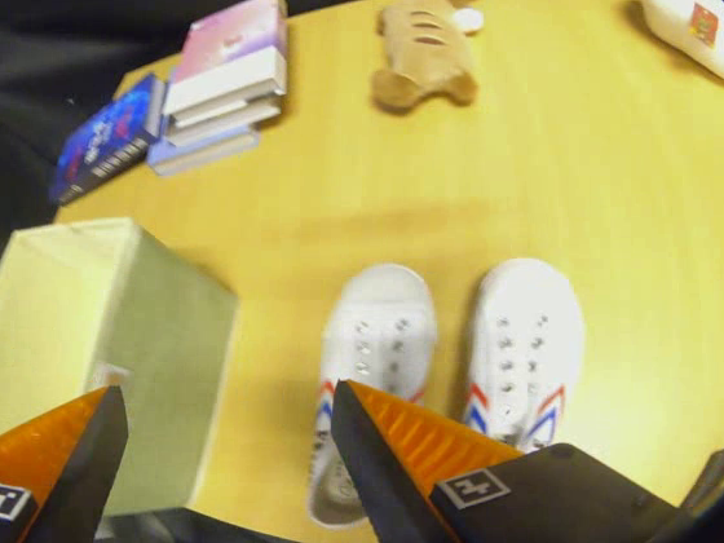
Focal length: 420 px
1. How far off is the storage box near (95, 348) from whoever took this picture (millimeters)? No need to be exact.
Estimated at 238 mm.
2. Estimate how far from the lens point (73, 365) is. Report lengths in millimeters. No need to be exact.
I'd say 406 mm.
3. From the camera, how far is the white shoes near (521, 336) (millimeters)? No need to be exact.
About 285 mm from the camera.
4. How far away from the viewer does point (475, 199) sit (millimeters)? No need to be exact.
Around 392 mm.
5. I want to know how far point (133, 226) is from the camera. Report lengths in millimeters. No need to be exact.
Somewhere near 278 mm.
